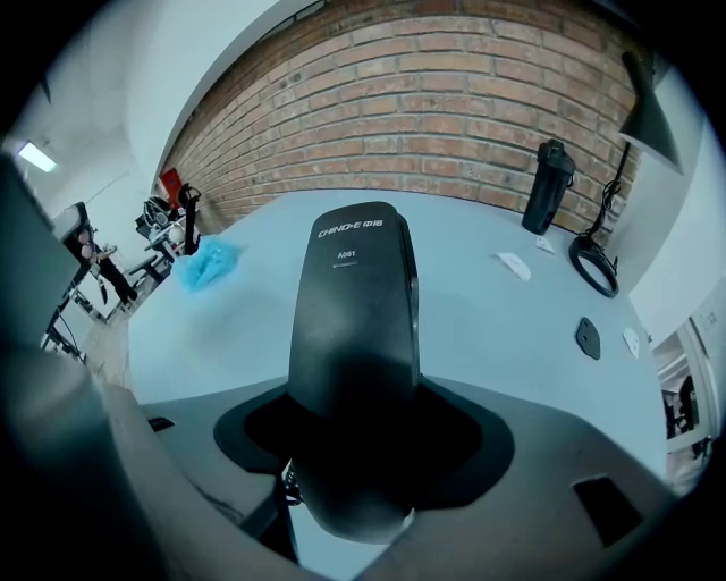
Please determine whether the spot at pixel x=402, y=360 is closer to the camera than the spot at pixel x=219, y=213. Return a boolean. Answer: True
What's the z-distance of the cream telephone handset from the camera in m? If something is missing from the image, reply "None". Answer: None
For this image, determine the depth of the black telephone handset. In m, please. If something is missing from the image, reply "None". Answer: 0.087m.
